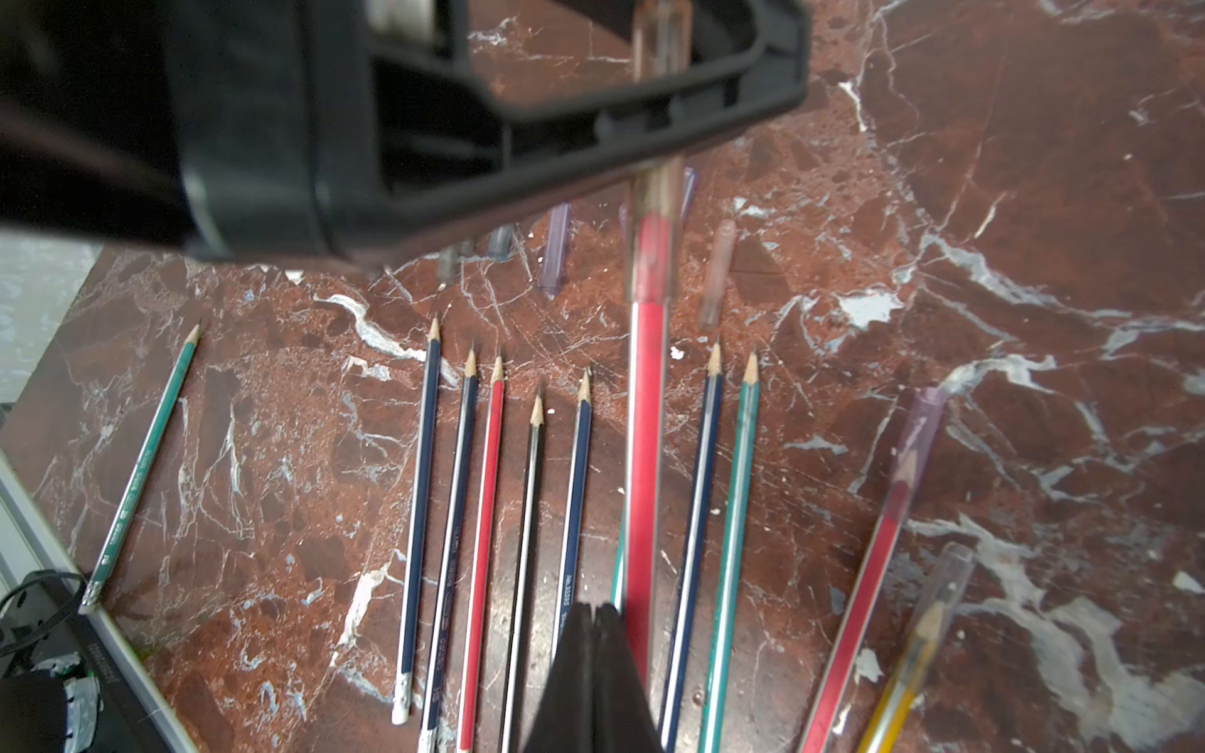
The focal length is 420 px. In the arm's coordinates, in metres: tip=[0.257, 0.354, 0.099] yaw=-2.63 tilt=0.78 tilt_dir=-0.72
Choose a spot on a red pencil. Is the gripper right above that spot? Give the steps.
Red pencil: pixel (471, 678)
Spot straight below the gripper: (658, 567)
Offset right in the image: about -0.081 m
Offset up in the image: about -0.045 m
Image right, in the arm's axes = (cos(yaw), sin(yaw)) = (cos(-2.63), sin(-2.63)) = (-0.872, -0.490)
Image up, in the arm's axes = (-sin(yaw), cos(yaw)) = (0.490, -0.872)
Move = offset right * image right + offset up * image up = -0.081 * (-0.872, -0.490) + (-0.045) * (0.490, -0.872) = (0.049, 0.079) m
New position = tip + move = (0.257, 0.354) + (0.049, 0.079) = (0.306, 0.433) m
Distance to move = sqrt(0.049^2 + 0.079^2) = 0.093 m
Lined up (within 0.02 m)? 0.093 >= 0.02, so no
